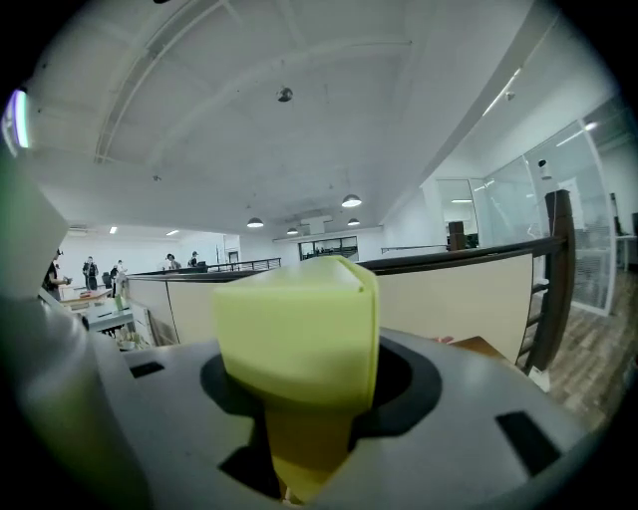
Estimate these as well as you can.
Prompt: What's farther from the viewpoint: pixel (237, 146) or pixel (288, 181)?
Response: pixel (288, 181)

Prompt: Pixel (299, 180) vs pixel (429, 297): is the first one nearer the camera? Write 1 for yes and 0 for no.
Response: 0

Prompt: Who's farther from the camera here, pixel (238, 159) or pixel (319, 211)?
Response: pixel (319, 211)

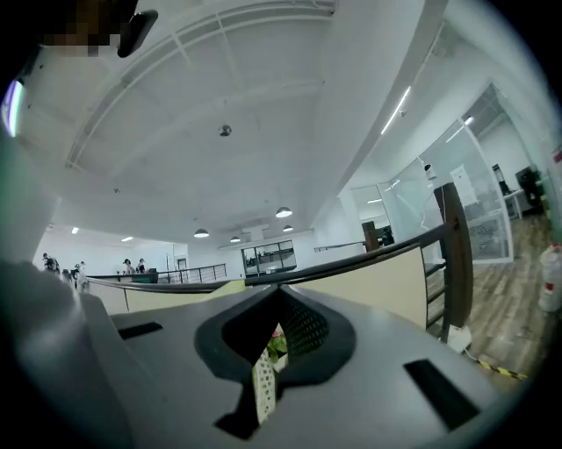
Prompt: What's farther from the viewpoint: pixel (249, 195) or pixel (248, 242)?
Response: pixel (248, 242)

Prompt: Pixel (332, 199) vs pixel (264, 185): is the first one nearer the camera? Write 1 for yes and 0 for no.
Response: 1

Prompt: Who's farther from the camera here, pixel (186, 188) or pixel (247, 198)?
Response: pixel (247, 198)

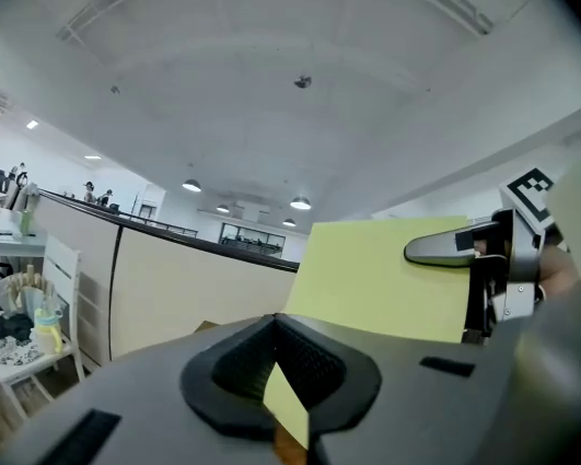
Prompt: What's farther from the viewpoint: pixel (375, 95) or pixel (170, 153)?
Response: pixel (170, 153)

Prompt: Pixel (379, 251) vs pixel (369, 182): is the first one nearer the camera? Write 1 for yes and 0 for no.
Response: 1

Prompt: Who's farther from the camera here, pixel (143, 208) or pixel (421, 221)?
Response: pixel (143, 208)

